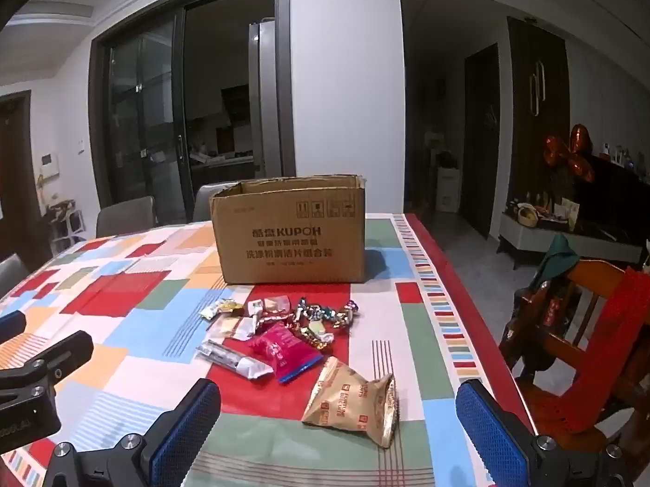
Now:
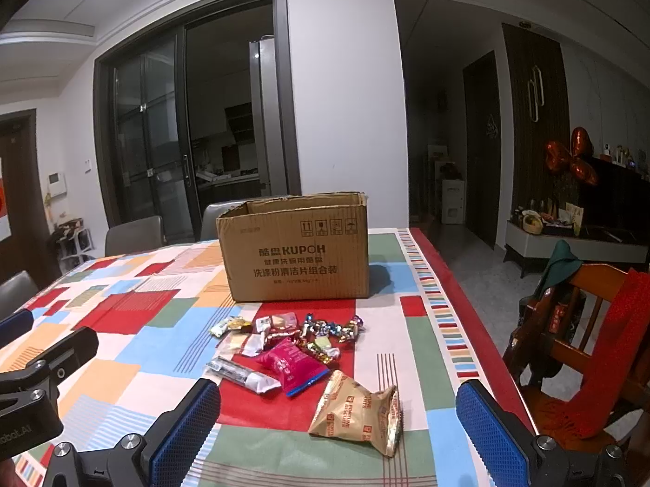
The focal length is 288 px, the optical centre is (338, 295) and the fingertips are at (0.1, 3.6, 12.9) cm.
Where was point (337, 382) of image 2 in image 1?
[332, 369]
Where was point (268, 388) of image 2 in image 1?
[260, 374]
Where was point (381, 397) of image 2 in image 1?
[377, 386]
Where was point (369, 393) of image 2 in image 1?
[365, 382]
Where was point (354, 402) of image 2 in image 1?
[350, 391]
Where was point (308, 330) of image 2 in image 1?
[301, 314]
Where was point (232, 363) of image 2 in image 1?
[222, 347]
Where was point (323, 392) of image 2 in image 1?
[317, 379]
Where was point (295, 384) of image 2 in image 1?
[287, 369]
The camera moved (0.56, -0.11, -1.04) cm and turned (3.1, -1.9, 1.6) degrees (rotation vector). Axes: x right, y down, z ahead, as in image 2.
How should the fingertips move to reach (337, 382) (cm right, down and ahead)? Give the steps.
Match in image 1: (332, 369)
Lens distortion: small
Corrected for the turn = (332, 369) rotated by (-3.1, 1.9, -1.6) degrees = (344, 386)
Shift in x = 344 − 337 = 7 px, too small to triangulate
Depth ≈ 26.3 cm
Right of the camera ≈ -0.1 cm
Down from the camera ≈ 8.2 cm
Offset = (right, down, depth) − fingertips = (-0.1, 8.2, 26.3) − (0.1, 3.6, 12.9) = (-0.2, 4.6, 13.4) cm
Between the fingers? no
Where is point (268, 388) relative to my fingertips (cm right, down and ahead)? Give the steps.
Match in image 1: (260, 374)
Lens distortion: small
Corrected for the turn = (260, 374) rotated by (-3.1, 1.9, -1.6) degrees = (271, 392)
Shift in y = 392 − 388 = 4 px, too small to triangulate
Depth ≈ 28.5 cm
Right of the camera ≈ -7.3 cm
Down from the camera ≈ 9.8 cm
Offset = (right, down, depth) − fingertips = (-7.3, 9.8, 28.5) − (0.1, 3.6, 12.9) = (-7.4, 6.2, 15.6) cm
Between the fingers? no
